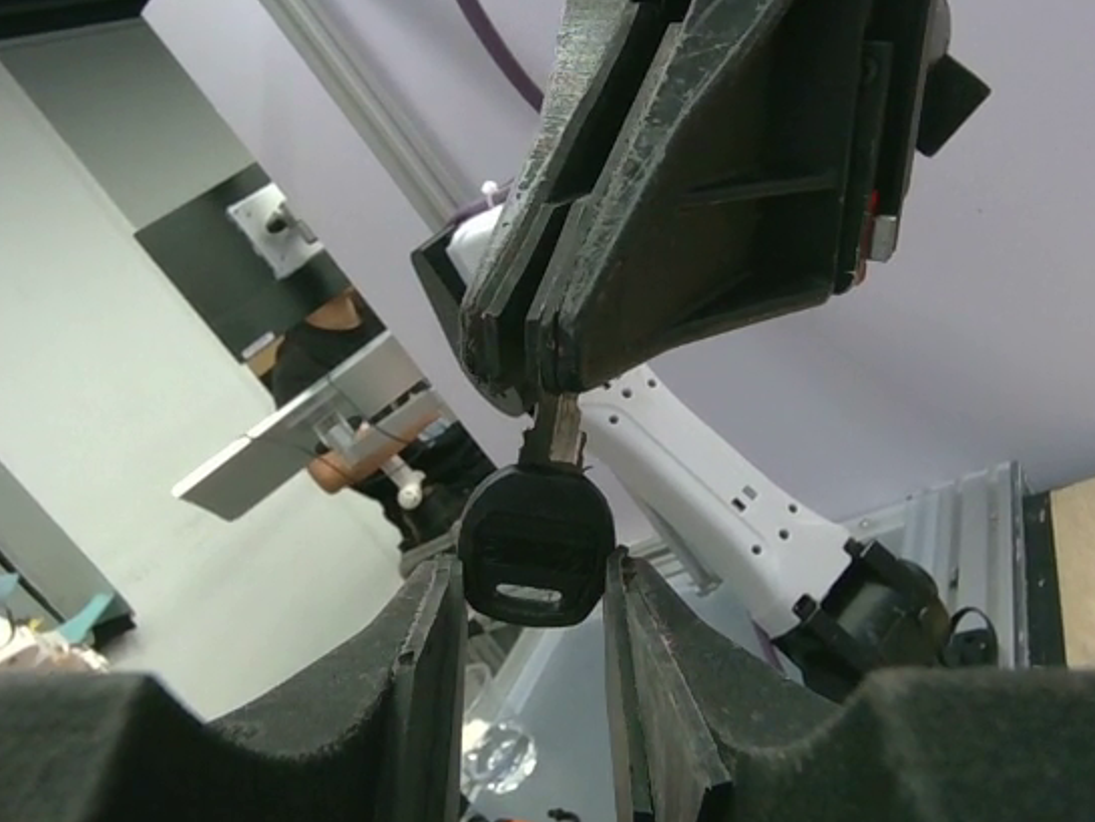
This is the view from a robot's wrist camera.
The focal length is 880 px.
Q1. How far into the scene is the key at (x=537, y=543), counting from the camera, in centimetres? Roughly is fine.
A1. about 14 cm

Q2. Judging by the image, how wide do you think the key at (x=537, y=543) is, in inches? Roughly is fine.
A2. about 1 in

